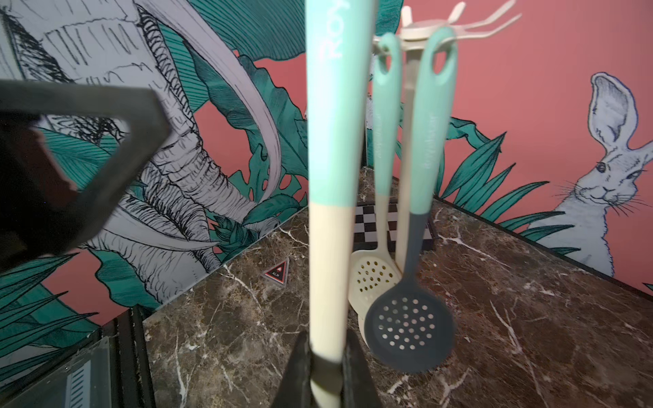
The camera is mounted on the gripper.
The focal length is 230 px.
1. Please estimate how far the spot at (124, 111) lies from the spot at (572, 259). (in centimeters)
Around 69.1 cm, point to point.
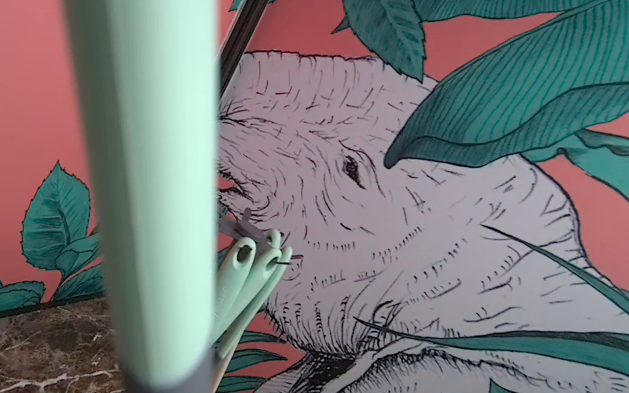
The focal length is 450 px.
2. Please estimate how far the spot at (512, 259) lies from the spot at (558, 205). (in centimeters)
Around 8.9 cm, point to point.
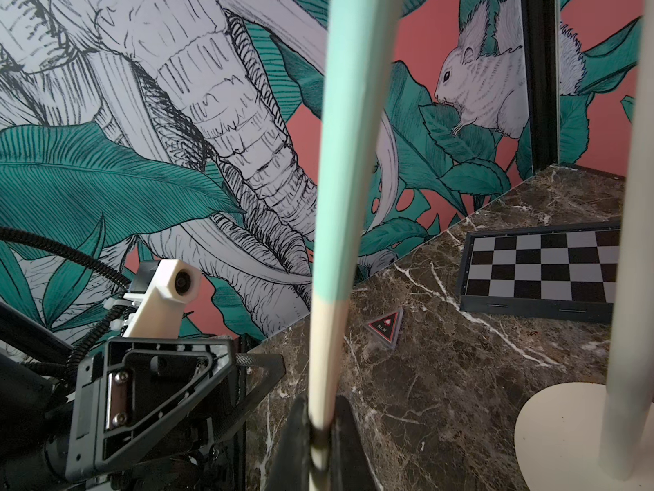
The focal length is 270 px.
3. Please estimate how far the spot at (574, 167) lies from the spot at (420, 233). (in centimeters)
Around 28.1 cm, point to point.
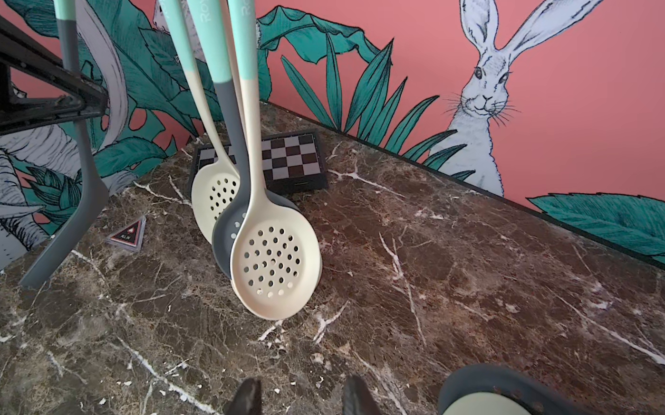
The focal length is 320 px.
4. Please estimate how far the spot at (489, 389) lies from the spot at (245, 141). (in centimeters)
Around 25.0 cm, point to point.
